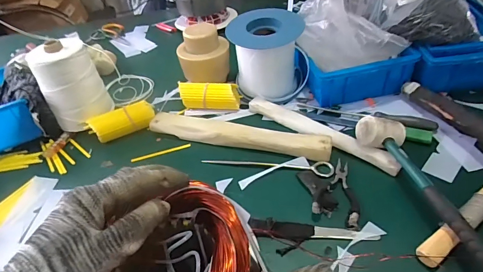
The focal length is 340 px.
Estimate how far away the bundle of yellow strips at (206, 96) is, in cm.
70.6
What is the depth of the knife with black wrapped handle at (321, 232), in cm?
46.0
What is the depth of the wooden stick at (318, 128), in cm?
60.9
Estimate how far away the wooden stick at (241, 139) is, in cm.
61.6
